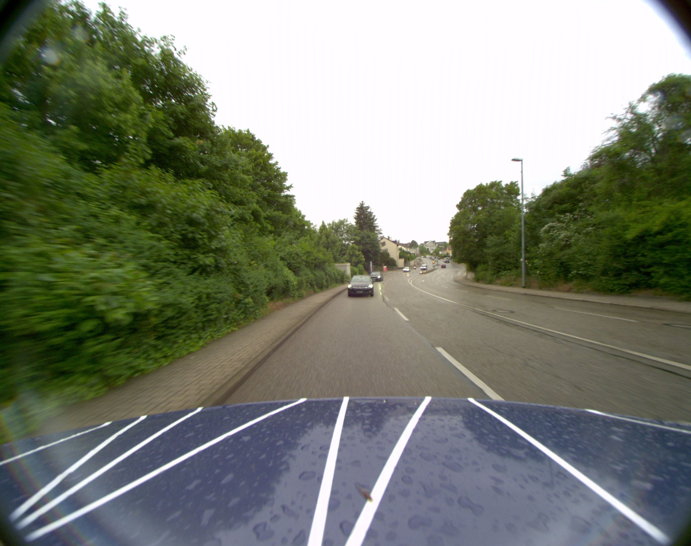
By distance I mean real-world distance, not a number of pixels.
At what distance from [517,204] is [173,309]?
40.0m

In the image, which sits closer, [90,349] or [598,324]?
[90,349]

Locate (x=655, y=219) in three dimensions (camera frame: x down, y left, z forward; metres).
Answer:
(-2.34, -12.77, 10.05)

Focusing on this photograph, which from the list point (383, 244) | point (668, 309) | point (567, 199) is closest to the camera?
point (668, 309)

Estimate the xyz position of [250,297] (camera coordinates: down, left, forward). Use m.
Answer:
(0.69, 3.07, 7.77)

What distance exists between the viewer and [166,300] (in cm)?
442

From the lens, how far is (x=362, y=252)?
5120 centimetres

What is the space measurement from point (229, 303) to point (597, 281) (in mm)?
18444

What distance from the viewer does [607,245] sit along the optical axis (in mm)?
12391

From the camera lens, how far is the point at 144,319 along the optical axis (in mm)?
3751

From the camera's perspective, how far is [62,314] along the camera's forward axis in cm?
280

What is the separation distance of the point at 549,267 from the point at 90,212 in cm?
2345

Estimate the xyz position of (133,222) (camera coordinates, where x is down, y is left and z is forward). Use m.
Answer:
(-1.26, 5.06, 5.75)

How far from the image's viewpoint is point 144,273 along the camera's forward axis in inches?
179

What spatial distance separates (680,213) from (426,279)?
2780cm

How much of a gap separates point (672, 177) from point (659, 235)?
14.3 feet

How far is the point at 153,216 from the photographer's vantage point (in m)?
5.29

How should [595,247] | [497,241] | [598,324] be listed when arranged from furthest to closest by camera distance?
1. [497,241]
2. [595,247]
3. [598,324]

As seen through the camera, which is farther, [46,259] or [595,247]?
[595,247]

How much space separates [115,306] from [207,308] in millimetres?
2124

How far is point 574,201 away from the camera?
1969cm

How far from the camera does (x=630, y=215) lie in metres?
10.4

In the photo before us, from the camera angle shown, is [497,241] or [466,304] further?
[497,241]
